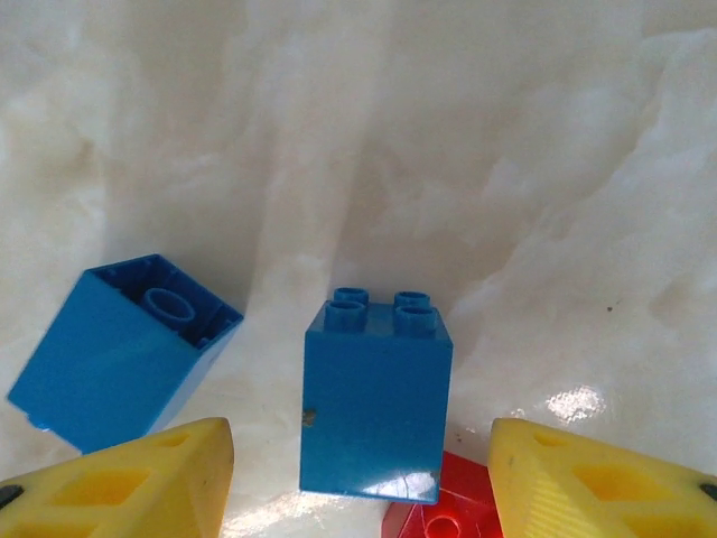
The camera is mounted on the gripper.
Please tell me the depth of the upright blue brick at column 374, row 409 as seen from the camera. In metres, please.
Depth: 0.096 m.
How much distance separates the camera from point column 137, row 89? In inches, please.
It's roughly 4.7 in from the lens.
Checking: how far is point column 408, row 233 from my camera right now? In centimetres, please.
Its depth is about 12.1 cm.
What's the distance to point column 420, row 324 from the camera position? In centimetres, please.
Point column 420, row 324 sits about 9.8 cm away.
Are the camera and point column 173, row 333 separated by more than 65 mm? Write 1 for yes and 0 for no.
1
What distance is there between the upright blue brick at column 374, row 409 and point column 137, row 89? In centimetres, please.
Roughly 10.5 cm.
